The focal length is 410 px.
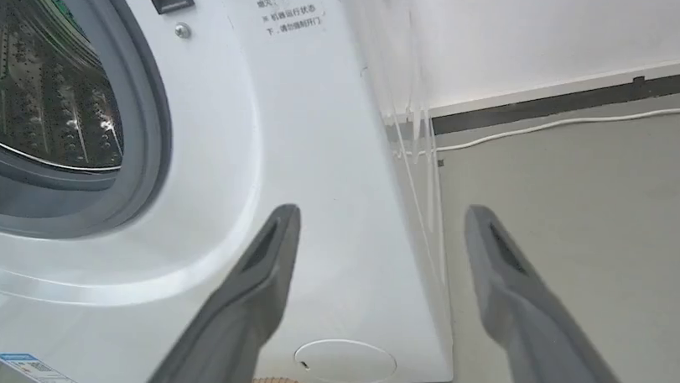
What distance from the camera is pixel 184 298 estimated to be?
39.9 centimetres

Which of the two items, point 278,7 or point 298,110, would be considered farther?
point 298,110

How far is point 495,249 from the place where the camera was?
91 mm

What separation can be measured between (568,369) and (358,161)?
20.7cm

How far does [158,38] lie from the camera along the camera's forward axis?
0.25 metres

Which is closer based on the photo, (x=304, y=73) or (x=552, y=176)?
(x=304, y=73)

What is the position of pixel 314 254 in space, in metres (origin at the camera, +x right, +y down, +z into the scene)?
(-0.021, 0.050, 0.332)

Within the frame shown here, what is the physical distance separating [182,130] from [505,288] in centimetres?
26.6

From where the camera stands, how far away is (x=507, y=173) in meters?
0.73

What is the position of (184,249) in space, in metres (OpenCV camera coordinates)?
(-0.141, 0.052, 0.382)

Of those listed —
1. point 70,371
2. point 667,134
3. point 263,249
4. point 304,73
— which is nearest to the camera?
point 263,249

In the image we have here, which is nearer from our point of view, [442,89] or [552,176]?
[552,176]

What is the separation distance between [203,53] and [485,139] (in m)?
0.68

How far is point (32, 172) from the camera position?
1.470ft

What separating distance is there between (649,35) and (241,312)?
0.87 m

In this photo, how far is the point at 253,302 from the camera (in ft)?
0.28

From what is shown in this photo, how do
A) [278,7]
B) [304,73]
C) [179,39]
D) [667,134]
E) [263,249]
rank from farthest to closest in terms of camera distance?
[667,134]
[179,39]
[304,73]
[278,7]
[263,249]

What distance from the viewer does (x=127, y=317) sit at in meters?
0.44

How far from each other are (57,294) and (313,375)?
289 millimetres

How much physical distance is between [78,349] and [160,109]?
398mm

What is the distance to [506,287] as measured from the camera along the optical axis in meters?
0.08

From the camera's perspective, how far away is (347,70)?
223 millimetres

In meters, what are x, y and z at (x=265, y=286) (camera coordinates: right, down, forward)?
(-0.015, 0.020, 0.086)
